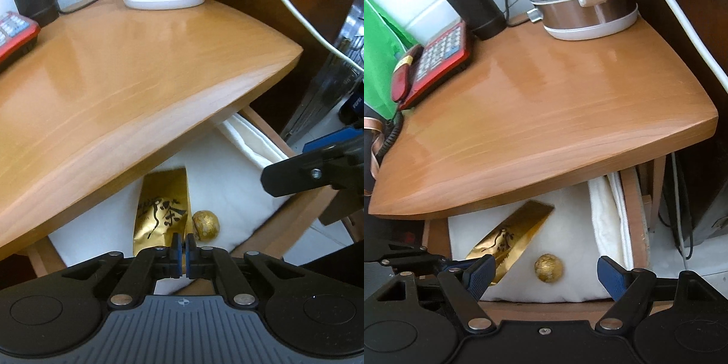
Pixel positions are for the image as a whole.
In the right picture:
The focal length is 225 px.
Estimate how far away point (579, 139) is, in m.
0.166
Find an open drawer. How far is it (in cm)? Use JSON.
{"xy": [638, 232], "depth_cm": 20.2}
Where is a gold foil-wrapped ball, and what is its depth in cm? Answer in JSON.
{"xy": [548, 268], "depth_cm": 28.0}
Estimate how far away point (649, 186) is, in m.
0.308
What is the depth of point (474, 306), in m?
0.064
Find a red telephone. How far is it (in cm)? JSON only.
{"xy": [437, 61], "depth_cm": 28.6}
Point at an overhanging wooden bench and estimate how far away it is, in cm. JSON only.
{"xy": [545, 109], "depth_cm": 19.2}
